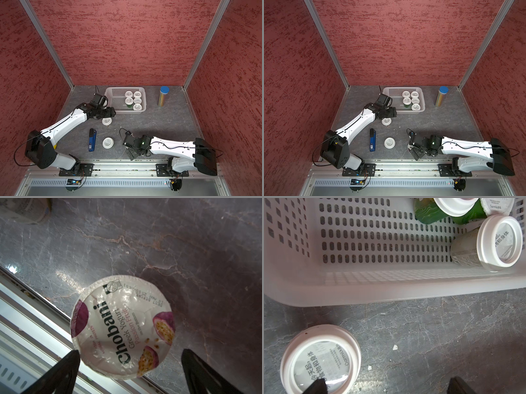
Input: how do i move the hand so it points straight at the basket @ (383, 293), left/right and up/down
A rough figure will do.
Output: left 0cm / up 3cm
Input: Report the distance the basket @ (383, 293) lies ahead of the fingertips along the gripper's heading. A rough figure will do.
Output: 6cm
